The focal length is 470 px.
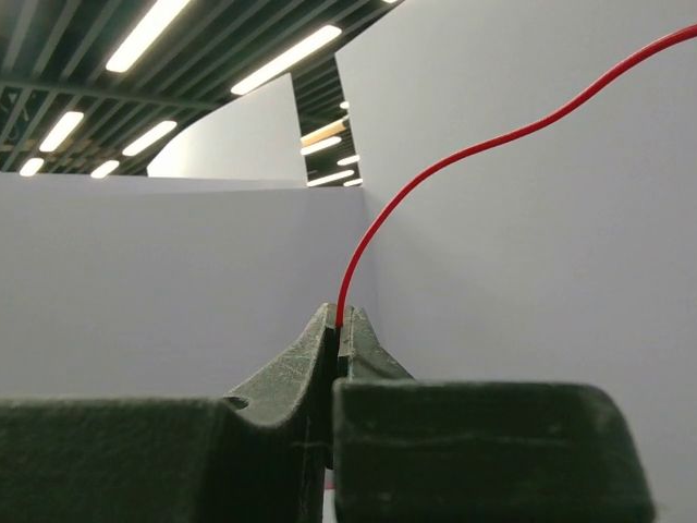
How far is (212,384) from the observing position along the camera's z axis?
34.57 inches

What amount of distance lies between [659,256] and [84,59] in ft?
10.343

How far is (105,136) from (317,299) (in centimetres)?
369.3

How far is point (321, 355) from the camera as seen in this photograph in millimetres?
107

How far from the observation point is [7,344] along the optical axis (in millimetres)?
724

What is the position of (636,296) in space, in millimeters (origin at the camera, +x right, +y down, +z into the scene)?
(404, 50, 646)

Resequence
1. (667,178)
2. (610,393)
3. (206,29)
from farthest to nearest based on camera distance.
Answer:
(206,29), (610,393), (667,178)

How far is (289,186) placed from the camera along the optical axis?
1.006 m

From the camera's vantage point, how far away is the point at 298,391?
0.082 metres

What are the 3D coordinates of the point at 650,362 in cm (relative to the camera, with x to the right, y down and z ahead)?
(42.0, 14.0, 64.0)

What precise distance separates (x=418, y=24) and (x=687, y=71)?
1.613 ft

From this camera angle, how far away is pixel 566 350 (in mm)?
739

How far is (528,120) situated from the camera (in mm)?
736

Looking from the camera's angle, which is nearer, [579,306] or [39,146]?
[579,306]

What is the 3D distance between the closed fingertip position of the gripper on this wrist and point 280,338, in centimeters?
82.9

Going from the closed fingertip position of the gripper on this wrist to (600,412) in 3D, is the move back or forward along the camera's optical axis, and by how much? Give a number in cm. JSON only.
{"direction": "back", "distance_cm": 11.6}

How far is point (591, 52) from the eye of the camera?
64.7cm

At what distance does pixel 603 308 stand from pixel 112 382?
0.787 metres

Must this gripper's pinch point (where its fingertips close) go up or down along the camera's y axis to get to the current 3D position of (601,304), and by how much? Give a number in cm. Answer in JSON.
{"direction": "down", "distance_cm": 4.6}

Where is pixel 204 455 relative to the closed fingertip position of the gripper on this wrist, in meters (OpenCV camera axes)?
(-0.009, -0.004, -0.115)

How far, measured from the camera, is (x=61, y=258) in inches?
30.30

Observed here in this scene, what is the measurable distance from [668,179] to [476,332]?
410mm

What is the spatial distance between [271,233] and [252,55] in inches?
98.02

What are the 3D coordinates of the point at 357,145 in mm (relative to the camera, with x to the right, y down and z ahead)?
(22, -266, 1086)

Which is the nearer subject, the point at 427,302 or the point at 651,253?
the point at 651,253

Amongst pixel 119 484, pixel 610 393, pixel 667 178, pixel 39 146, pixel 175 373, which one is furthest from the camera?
pixel 39 146

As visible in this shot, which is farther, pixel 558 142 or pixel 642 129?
pixel 558 142
